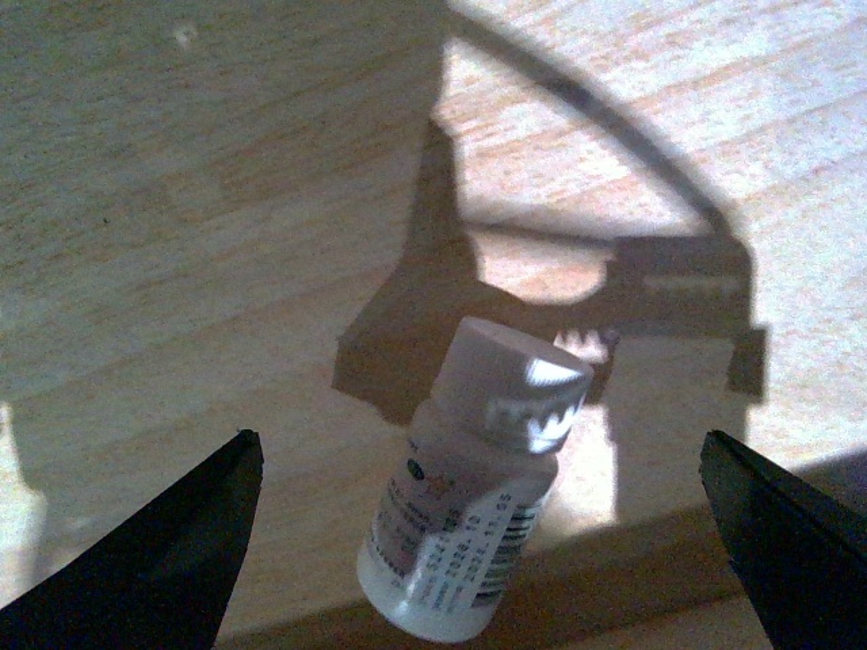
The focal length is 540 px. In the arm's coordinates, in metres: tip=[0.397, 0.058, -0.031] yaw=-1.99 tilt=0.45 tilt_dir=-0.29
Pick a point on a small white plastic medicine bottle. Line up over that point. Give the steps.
Small white plastic medicine bottle: at (468, 515)
Spot straight below the gripper: (476, 452)
Error right in the picture ≈ -0.001 m
Error up in the picture ≈ -0.007 m
Picture right, in the arm's axes = (cos(yaw), sin(yaw)) = (cos(-1.99), sin(-1.99)) = (-0.407, -0.913)
Picture up, in the arm's axes = (-sin(yaw), cos(yaw)) = (0.913, -0.407)
Move = error right × picture right + error up × picture up = -0.001 × (-0.407, -0.913) + (-0.007) × (0.913, -0.407) = (-0.006, 0.004) m
Goal = tip + move = (0.397, 0.058) + (-0.006, 0.004) = (0.391, 0.062) m
Length of the move = √((-0.006)² + 0.004²) = 0.007 m
Lined up before the move (within 0.02 m)? 0.007 < 0.02, so yes
